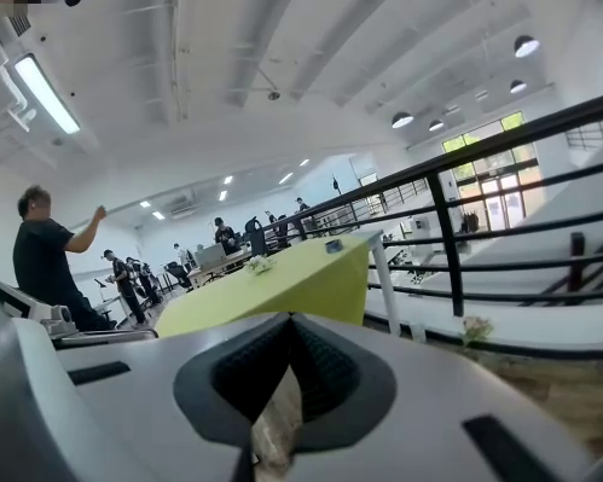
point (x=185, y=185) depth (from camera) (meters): 2.658
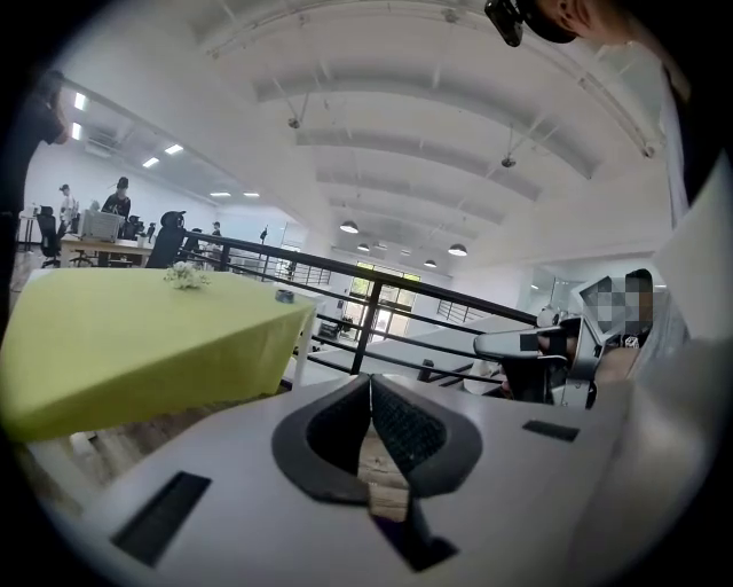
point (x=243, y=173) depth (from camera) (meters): 2.364
